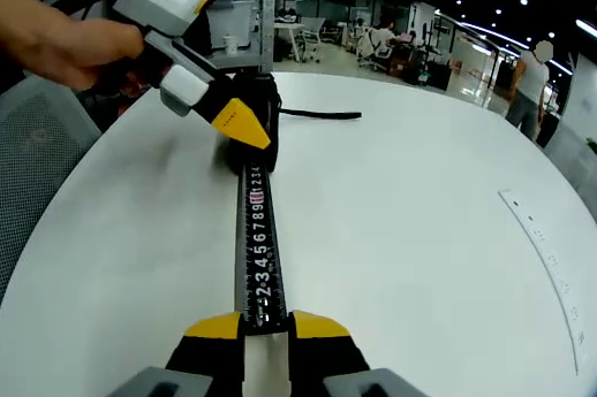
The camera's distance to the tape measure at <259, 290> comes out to 12.5cm.
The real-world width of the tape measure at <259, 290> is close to 2.5cm.
